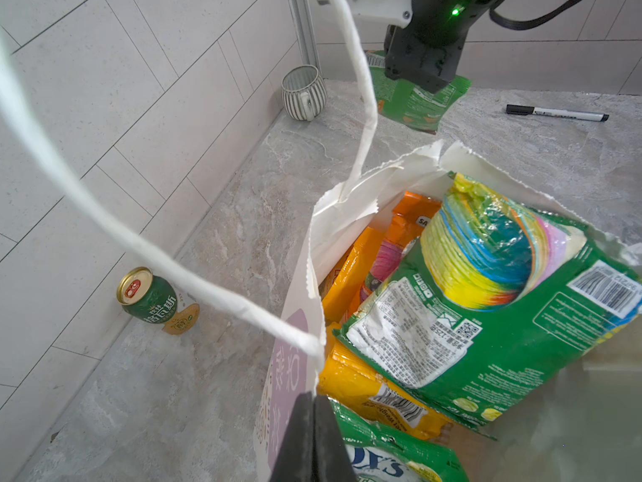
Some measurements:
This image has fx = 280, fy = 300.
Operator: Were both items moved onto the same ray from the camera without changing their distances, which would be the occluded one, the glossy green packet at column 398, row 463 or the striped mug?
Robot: the striped mug
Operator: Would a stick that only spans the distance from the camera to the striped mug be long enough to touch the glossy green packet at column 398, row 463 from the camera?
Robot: yes
